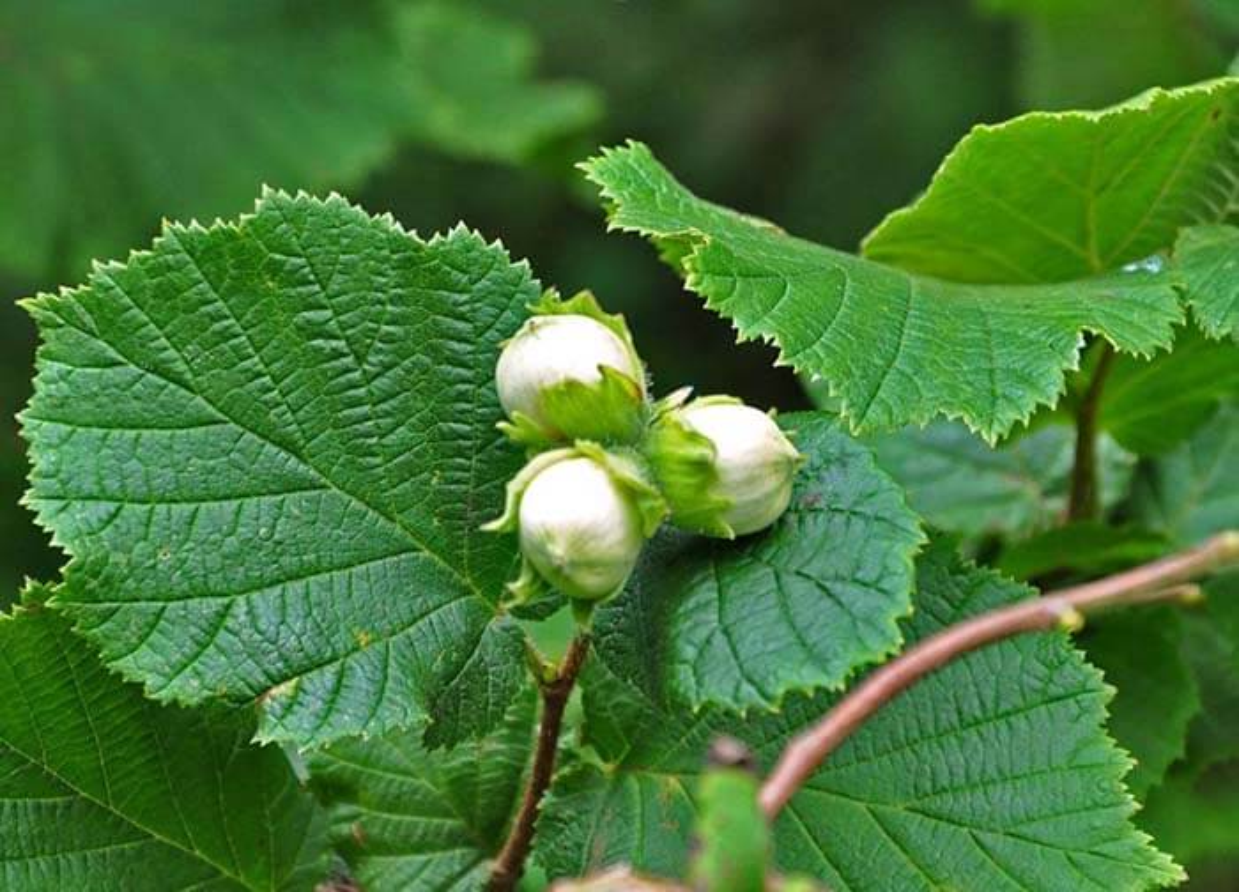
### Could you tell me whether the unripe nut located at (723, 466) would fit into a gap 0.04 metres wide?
yes

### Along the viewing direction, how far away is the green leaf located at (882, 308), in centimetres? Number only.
39.1

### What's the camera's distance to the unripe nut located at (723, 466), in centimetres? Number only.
34.7

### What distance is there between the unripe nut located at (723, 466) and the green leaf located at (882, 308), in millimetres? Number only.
55

